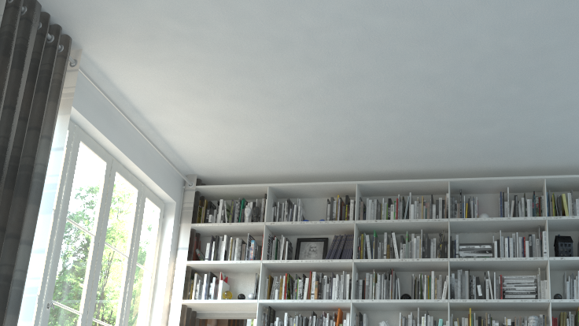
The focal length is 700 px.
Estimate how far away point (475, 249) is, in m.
6.231
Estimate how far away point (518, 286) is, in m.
6.073
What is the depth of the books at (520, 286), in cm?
608.5
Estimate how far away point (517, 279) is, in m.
6.085
